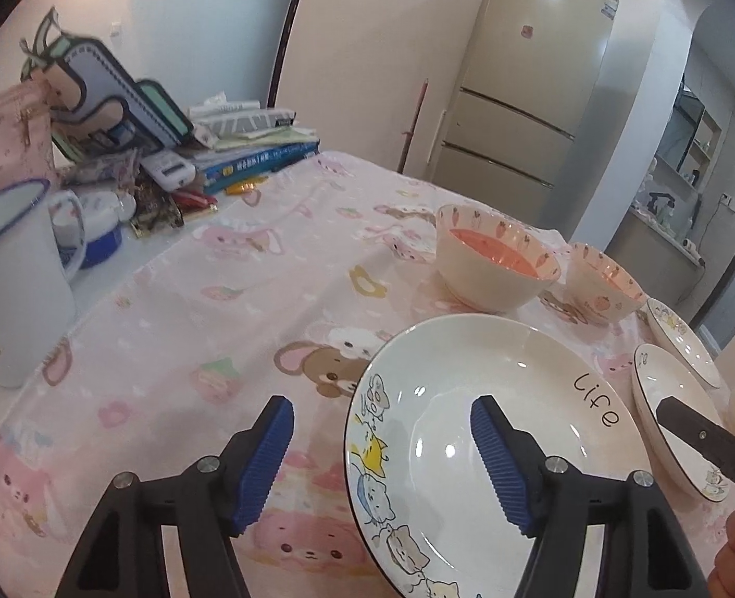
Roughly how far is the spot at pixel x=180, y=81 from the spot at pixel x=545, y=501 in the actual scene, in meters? 3.107 m.
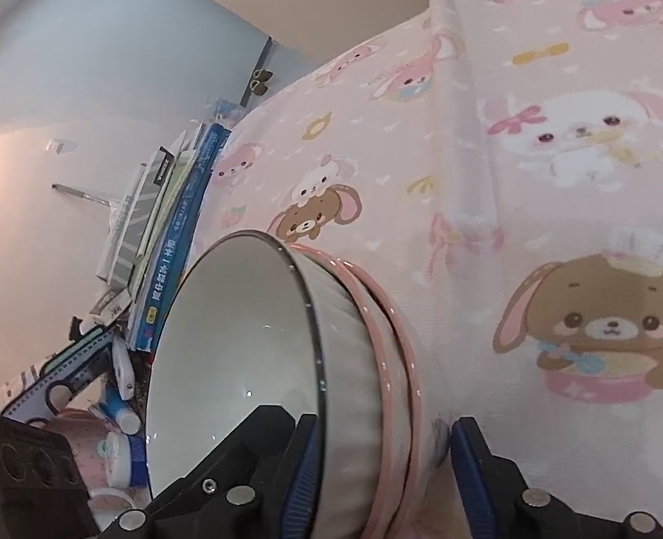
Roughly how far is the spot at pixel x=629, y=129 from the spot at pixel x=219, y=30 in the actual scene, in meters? 3.612 m.
